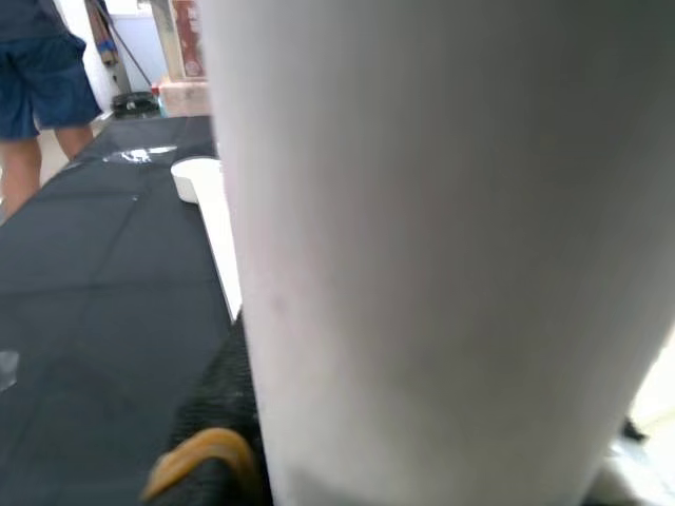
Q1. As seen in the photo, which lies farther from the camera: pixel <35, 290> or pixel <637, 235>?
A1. I'd go with pixel <35, 290>.

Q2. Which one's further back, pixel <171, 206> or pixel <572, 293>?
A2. I think pixel <171, 206>.

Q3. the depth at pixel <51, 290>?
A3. 370 millimetres from the camera.

